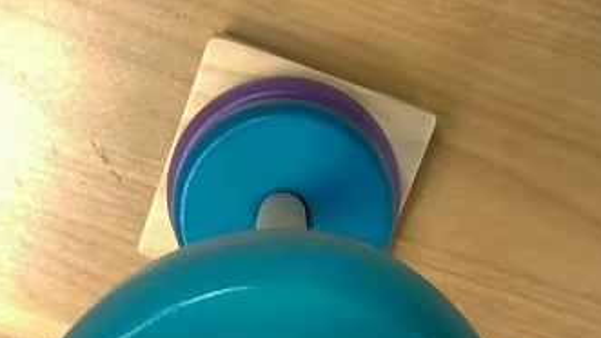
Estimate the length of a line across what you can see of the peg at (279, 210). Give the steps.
Physical span ≈ 1.3 cm
Edges: (258, 210), (305, 210)
Apparent span = 305 − 258 = 47 px
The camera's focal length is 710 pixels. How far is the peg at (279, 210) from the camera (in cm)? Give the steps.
Depth = focal length × physical span ÷ apparent span = 710 × 1.3 ÷ 47 = 19.6 cm
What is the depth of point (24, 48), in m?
0.263
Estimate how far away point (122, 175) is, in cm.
27.1
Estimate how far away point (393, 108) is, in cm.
24.3
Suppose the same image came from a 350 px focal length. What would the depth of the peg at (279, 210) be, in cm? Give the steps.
Depth = focal length × physical span ÷ apparent span = 350 × 1.3 ÷ 47 = 9.7 cm
